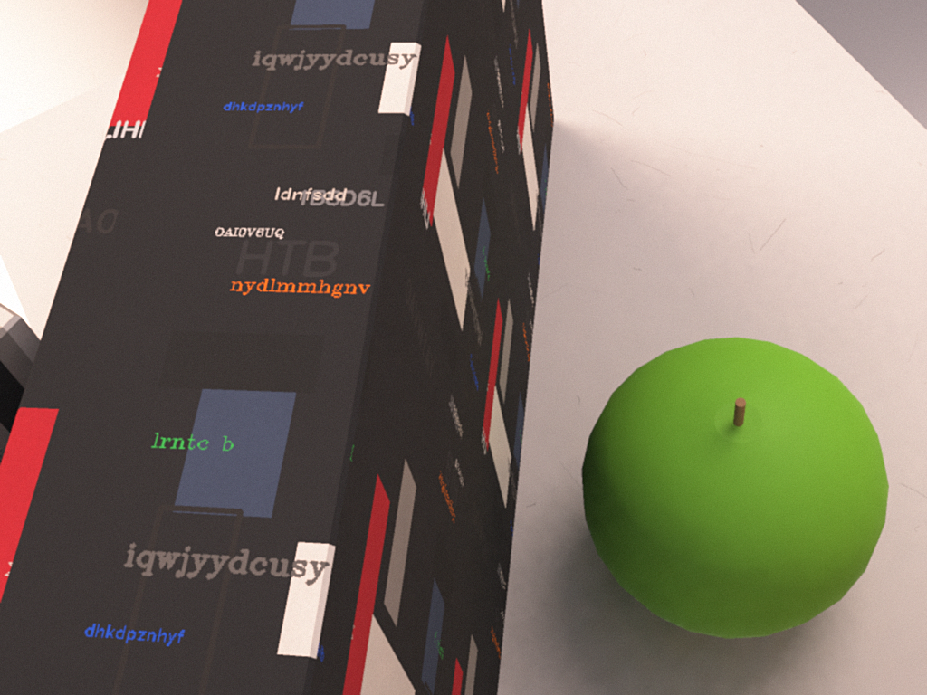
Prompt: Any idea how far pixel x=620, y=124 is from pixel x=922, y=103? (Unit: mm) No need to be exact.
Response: 105 mm

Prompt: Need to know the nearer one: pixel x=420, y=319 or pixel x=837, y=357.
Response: pixel x=420, y=319

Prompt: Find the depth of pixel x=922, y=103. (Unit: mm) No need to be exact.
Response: 456 mm

